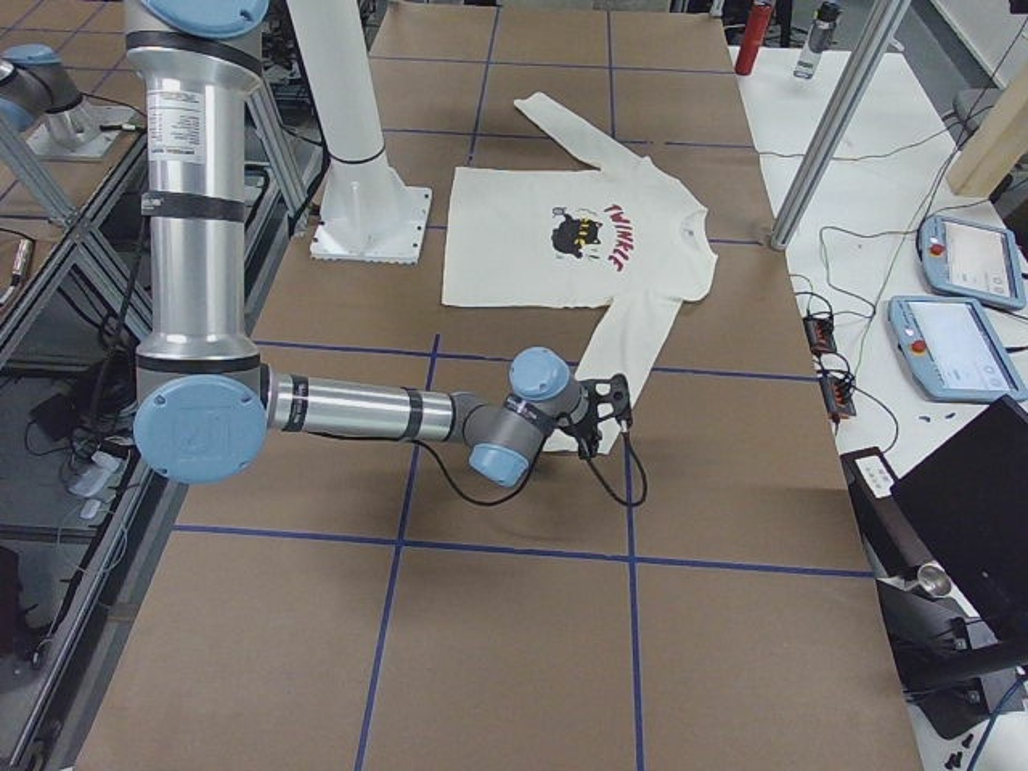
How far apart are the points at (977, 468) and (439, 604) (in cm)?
82.2
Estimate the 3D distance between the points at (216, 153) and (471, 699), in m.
0.798
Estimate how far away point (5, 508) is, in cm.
182.1
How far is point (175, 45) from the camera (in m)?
0.520
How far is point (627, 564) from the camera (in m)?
1.002
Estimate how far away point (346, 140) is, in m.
1.222
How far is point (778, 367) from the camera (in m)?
1.240
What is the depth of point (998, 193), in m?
1.720
